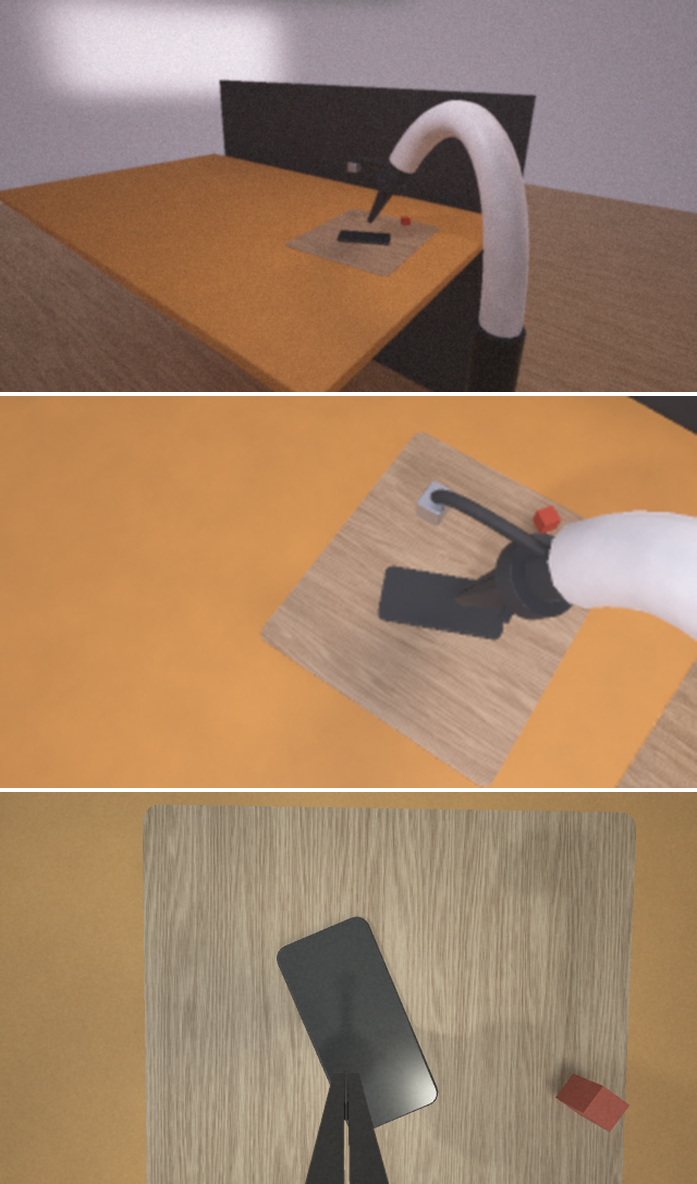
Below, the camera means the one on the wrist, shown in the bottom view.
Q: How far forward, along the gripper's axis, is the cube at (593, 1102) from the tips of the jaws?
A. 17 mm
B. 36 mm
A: A. 17 mm
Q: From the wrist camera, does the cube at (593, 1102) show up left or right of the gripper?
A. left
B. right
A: B. right
